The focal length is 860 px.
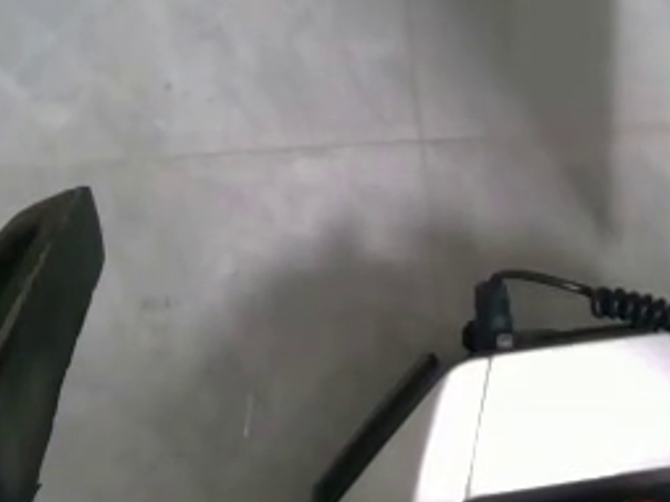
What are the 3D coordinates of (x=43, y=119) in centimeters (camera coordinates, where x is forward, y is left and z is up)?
(79.0, 26.5, 12.0)

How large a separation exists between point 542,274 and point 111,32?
1.538ft

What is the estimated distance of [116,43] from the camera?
0.808 meters

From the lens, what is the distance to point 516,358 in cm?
54.5

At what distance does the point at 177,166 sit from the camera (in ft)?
2.618

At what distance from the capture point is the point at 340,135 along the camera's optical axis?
0.821m

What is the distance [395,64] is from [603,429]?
0.429 meters

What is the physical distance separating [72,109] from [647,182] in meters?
0.562

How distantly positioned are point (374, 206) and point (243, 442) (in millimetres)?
249

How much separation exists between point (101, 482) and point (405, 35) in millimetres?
504

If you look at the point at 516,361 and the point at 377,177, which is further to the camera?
the point at 377,177

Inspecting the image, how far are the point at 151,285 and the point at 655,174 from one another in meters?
0.507

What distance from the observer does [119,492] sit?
2.462 feet

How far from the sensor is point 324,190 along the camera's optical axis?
810 mm

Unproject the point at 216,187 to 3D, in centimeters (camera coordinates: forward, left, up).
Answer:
(79.9, 10.9, 5.8)

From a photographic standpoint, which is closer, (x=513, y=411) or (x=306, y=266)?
(x=513, y=411)

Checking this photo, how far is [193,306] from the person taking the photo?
0.781 m

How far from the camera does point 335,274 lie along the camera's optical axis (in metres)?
0.800

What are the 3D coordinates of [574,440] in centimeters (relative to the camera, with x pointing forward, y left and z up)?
(55.1, -15.6, -12.3)

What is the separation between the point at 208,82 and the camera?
2.667 feet

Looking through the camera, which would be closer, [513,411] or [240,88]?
[513,411]
